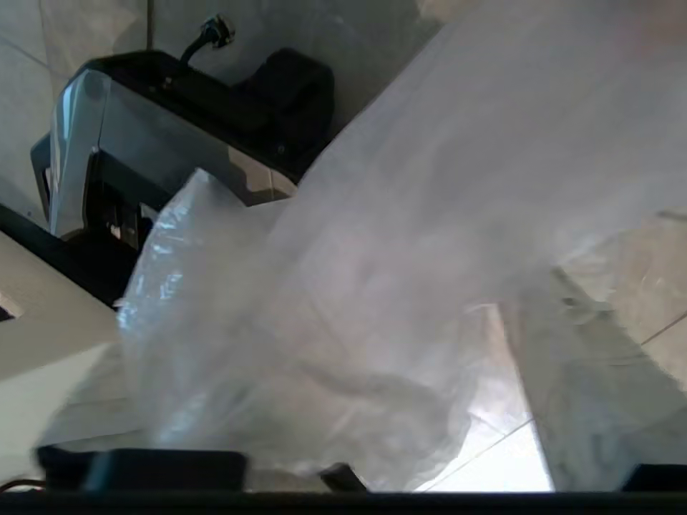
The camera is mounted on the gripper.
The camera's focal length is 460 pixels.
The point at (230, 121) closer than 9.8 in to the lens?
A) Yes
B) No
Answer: B
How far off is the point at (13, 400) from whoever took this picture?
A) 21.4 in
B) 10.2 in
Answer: B
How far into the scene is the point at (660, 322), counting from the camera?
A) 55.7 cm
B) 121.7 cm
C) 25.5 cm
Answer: A
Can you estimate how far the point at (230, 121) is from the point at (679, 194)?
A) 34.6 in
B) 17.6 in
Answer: B
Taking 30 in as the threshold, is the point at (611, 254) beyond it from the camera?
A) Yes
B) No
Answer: B
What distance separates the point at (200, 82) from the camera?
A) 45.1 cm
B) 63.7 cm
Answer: A
